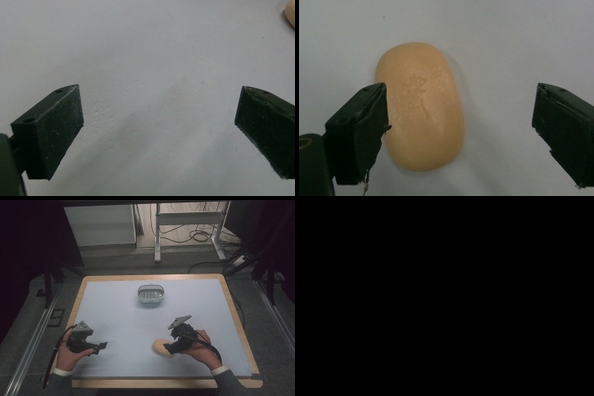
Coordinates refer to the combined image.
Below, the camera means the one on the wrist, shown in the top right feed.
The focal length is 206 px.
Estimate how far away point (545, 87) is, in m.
0.090
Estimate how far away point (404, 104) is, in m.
0.134
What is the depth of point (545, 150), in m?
0.152
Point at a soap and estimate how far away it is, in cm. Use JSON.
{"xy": [422, 105], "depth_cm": 13.4}
